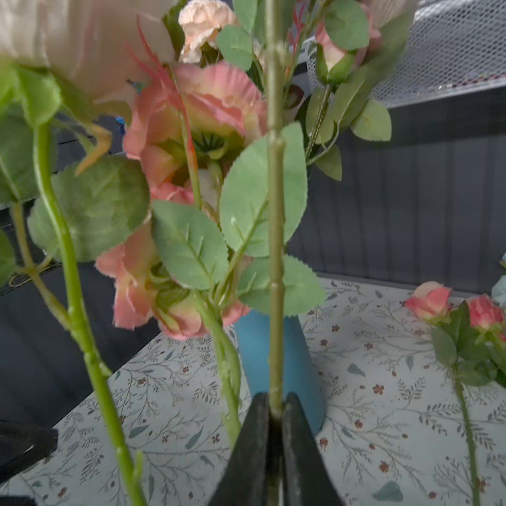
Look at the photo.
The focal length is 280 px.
Horizontal move in the image needed to bring the thin stem at (458, 385) to the blue vase: left.
to get centred horizontally in the frame, the slim green rose stem at (98, 371) needs to go right.
Pushing the slim green rose stem at (98, 371) to the thin stem at (458, 385) moves it, in depth from the camera, farther
the depth move for the blue vase to reach the slim green rose stem at (98, 371), relative to the camera, is closer
